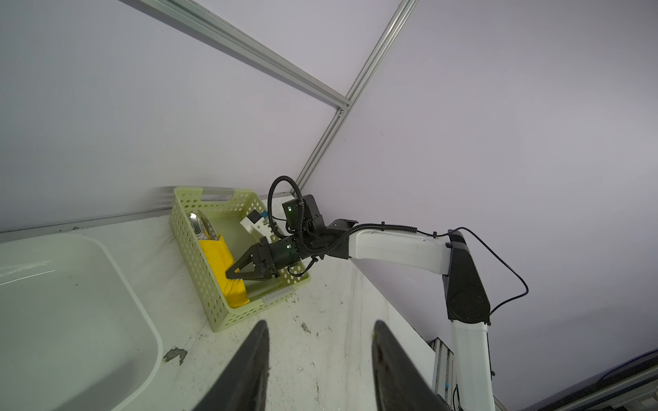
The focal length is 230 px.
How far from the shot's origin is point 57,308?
0.32 metres

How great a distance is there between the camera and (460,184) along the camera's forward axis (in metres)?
0.70

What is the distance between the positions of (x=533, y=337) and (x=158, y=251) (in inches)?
38.73

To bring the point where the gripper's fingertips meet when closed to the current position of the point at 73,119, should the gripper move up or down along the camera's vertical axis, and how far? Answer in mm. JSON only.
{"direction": "up", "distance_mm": 165}

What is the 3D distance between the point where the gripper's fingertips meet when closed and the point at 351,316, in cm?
59.9

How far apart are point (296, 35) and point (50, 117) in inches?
17.50

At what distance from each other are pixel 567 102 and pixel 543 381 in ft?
2.33

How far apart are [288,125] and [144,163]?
1.225 feet

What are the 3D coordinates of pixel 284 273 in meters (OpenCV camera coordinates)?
(-0.096, 0.167, 0.576)

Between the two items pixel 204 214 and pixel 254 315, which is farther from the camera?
pixel 204 214

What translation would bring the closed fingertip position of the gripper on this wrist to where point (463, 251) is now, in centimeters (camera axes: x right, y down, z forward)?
(21.5, 1.9, 25.6)

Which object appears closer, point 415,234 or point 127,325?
point 127,325

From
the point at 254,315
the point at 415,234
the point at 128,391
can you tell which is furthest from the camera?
the point at 254,315

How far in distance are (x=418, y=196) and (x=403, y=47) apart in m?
0.44

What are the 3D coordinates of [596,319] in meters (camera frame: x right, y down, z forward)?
(0.694, 0.278, 0.585)

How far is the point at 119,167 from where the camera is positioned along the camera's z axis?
0.43 m

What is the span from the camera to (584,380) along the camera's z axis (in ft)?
2.01

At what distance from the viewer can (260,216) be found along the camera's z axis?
534 mm

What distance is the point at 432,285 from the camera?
2.508 feet

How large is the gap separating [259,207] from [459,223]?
23.67 inches

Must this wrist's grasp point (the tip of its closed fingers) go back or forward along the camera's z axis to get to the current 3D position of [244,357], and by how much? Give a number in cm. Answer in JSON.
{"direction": "back", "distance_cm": 2.1}

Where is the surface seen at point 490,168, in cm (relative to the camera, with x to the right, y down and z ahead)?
(47.6, -8.9, 65.5)

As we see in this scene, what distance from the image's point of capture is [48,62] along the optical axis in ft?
0.95

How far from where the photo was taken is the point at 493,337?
0.70 metres

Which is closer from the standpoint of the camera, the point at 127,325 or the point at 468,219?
the point at 127,325

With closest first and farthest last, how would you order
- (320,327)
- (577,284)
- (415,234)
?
1. (415,234)
2. (320,327)
3. (577,284)

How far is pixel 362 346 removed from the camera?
57.8 centimetres
